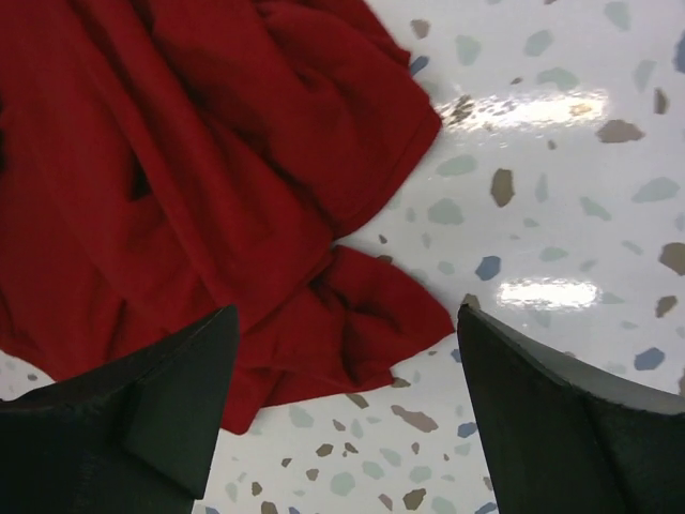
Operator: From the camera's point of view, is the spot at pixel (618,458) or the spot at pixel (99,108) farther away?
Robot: The spot at pixel (99,108).
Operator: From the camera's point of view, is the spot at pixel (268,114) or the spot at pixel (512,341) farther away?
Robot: The spot at pixel (268,114).
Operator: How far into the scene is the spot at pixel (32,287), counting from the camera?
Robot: Around 12.3 inches.
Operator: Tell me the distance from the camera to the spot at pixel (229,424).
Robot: Around 11.3 inches.
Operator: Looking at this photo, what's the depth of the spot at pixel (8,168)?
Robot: Around 11.8 inches.
